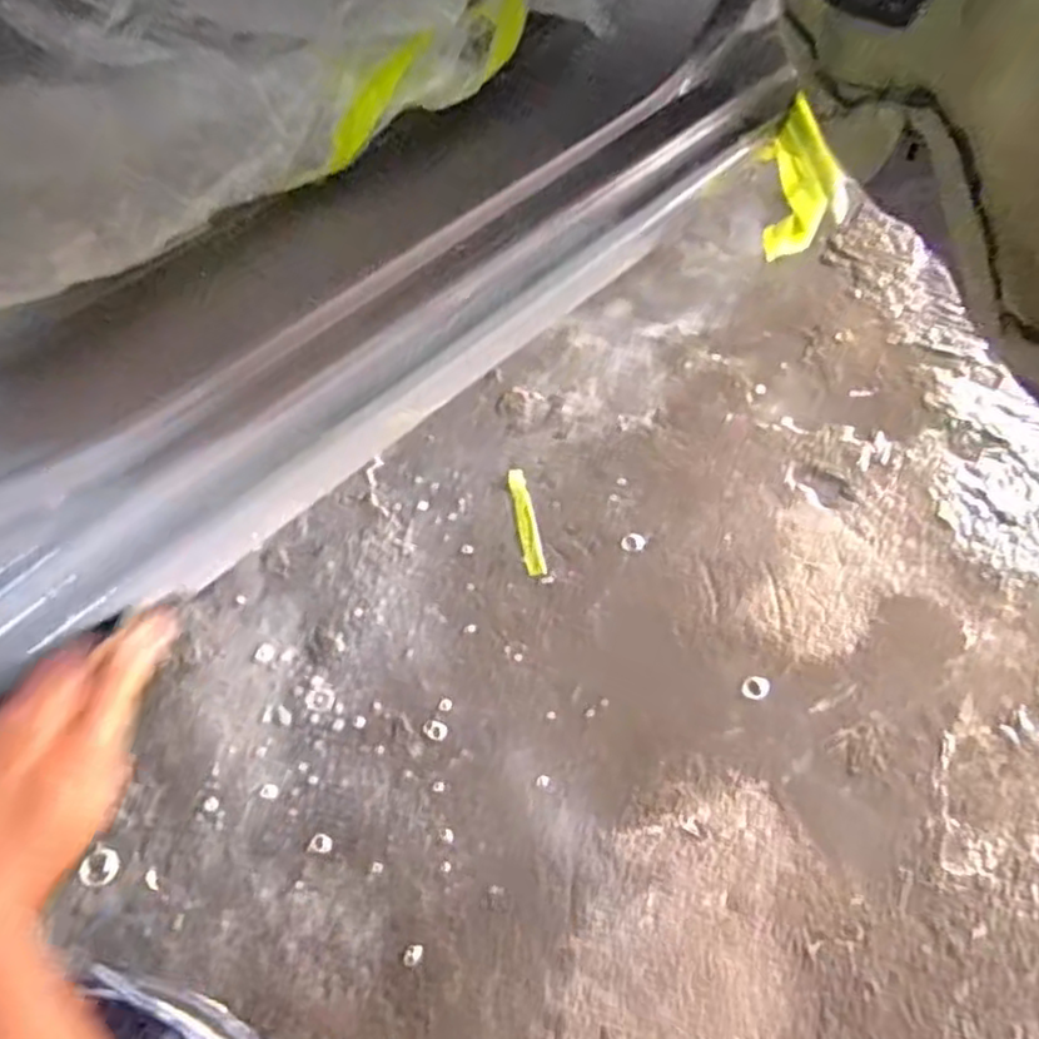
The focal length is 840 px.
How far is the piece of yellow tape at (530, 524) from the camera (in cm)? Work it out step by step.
Opposite edges: (514, 468), (539, 579)
Physical size ≈ 10.8 cm
Size in pixels = √((539 − 514)² + (579 − 468)²) = 114 px
Depth = focal length × physical size ÷ size in pixels = 840 × 10.8 ÷ 114 = 79.6 cm
